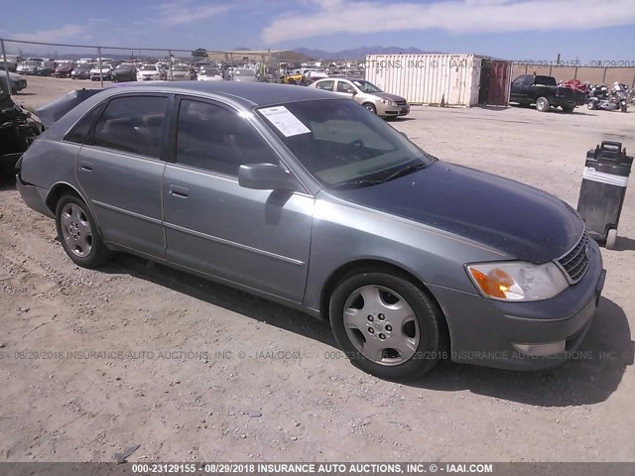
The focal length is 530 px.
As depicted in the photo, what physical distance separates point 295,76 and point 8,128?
36.6 meters

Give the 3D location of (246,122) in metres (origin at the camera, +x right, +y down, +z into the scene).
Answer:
(-0.48, -0.79, 3.59)

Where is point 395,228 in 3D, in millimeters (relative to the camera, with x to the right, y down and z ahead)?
(441, -53, 2990)

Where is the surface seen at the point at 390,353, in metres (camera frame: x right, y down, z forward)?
(0.44, 0.70, 3.20)

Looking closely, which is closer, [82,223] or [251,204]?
[251,204]

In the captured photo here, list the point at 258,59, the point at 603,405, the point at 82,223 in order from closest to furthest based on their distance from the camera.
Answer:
the point at 603,405
the point at 82,223
the point at 258,59

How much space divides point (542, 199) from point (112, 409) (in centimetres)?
313

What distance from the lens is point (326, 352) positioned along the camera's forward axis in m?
3.54

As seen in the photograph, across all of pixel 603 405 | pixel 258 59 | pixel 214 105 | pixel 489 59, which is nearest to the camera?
pixel 603 405

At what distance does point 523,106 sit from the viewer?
29.5 metres

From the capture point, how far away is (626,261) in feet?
16.9

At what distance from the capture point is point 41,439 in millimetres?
2734

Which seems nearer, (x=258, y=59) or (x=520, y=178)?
(x=520, y=178)

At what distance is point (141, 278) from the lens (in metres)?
4.63

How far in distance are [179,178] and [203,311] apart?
1.03 meters

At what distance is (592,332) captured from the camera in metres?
3.75

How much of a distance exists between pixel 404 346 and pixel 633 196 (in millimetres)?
6488

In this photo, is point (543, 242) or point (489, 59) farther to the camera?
point (489, 59)

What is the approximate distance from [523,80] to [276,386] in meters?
28.9

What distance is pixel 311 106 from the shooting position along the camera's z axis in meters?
3.98

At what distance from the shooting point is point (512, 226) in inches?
122

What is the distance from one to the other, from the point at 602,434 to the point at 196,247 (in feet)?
9.05

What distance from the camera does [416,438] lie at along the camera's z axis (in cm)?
275
